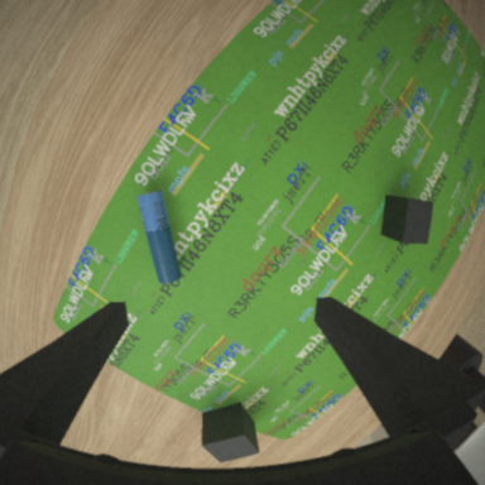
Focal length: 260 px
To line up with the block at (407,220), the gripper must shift right.
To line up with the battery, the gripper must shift left.
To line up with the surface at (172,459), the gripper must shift left.
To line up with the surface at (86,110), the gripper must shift left.
